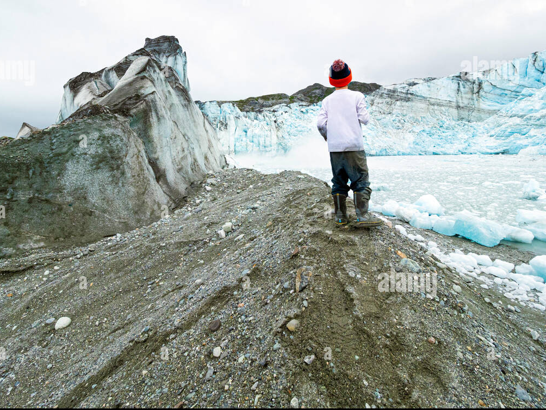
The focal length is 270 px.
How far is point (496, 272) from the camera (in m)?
4.051
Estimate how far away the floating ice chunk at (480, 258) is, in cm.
440.2
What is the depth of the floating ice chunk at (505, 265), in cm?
428.5
